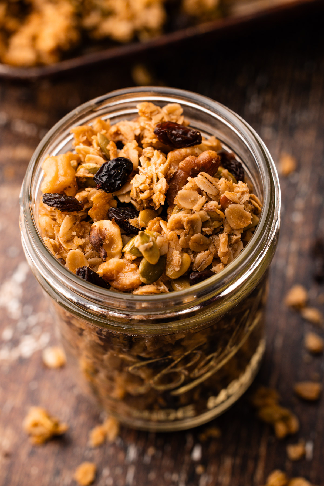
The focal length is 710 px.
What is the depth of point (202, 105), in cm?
26.4
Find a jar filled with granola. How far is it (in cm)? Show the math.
Pixel: (156, 250)
Edge pixels: (136, 89), (175, 429)
Apparent span = sqrt((175 - 136)**2 + (429 - 89)**2) = 342 px
True span ~ 11.7 cm
Distance from the camera = focal length * true span / apparent span = 710 * 11.7 / 342 = 24.3 cm
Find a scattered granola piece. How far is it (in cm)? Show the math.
Pixel: (42, 425)
Edge pixels: (24, 419), (65, 431)
Apparent span = sqrt((65 - 24)**2 + (431 - 419)**2) = 43 px
True span ~ 2.0 cm
Distance from the camera = focal length * true span / apparent span = 710 * 2.0 / 43 = 33.0 cm
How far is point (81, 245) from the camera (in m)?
0.238
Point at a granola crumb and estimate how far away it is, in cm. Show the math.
Pixel: (274, 412)
Edge pixels: (256, 390), (292, 433)
Apparent span = sqrt((292 - 256)**2 + (433 - 390)**2) = 56 px
True span ~ 2.5 cm
Distance from the camera = focal length * true span / apparent span = 710 * 2.5 / 56 = 31.7 cm
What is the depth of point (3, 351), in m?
0.339
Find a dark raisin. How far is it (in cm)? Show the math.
Pixel: (176, 135)
Edge pixels: (154, 130), (201, 140)
Apparent span = sqrt((201 - 154)**2 + (140 - 130)**2) = 48 px
True span ~ 1.7 cm
Distance from the camera = focal length * true span / apparent span = 710 * 1.7 / 48 = 25.1 cm
